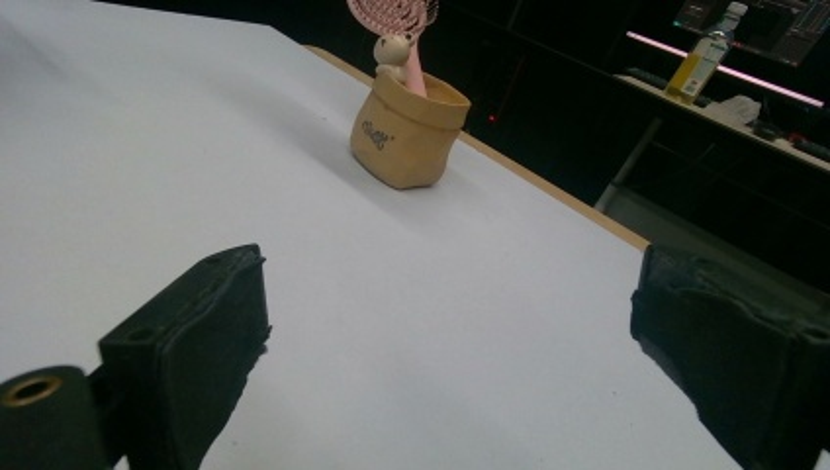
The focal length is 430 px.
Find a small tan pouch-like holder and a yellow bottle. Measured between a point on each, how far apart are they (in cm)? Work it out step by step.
Small tan pouch-like holder: at (408, 124), depth ~ 31.2 cm
Yellow bottle: at (699, 65), depth ~ 109.9 cm
Gap across the image ~ 83.0 cm
Depth gap = 109.9 - 31.2 = 78.7 cm
Total distance = sqrt(gap across the image**2 + depth gap**2) = sqrt(83.0**2 + 78.7**2) = 114.4 cm
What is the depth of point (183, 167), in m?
0.270
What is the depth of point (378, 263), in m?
0.255
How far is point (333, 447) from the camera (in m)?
0.156
